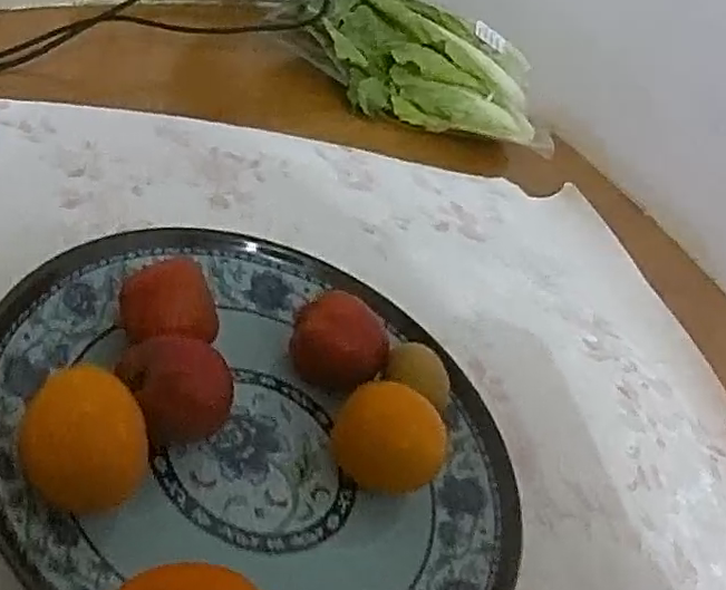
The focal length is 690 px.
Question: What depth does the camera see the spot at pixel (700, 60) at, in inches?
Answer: about 23.6 inches

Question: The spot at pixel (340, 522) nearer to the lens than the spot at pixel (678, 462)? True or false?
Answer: true

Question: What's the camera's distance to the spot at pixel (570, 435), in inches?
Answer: about 11.7 inches

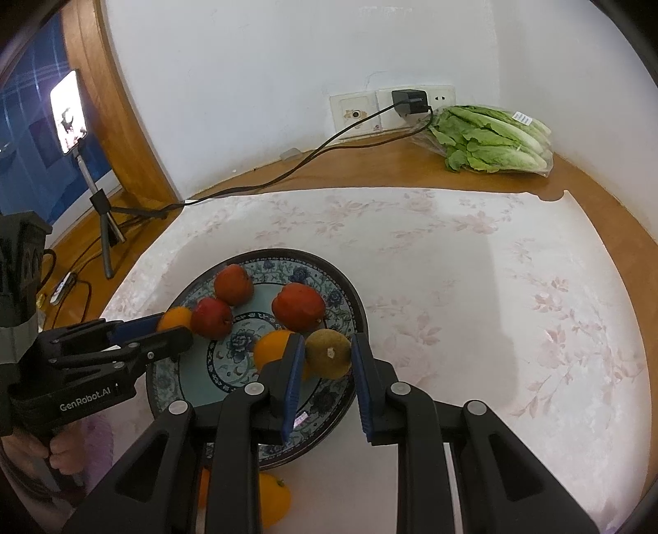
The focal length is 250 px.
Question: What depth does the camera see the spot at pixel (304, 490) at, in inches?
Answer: about 4.2 inches

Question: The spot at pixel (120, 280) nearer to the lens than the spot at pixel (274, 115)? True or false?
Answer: true

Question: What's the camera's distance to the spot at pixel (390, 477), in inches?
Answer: about 4.1 inches

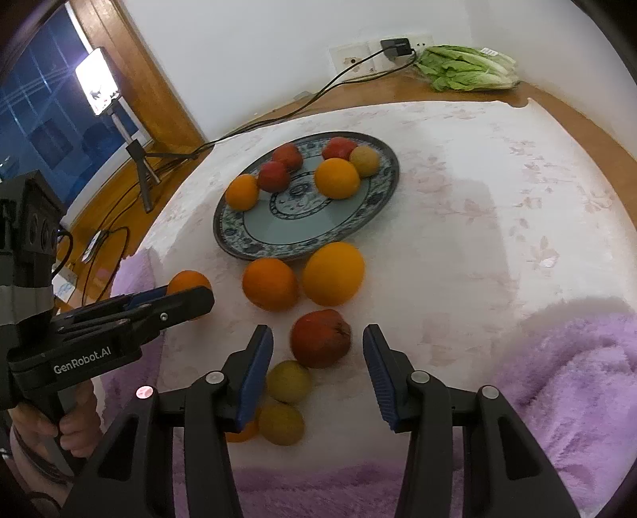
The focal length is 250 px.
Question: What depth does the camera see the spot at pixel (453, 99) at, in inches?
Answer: about 10.8 inches

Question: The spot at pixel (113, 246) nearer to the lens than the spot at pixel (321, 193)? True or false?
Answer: false

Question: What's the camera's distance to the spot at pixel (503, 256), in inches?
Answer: about 5.1 inches

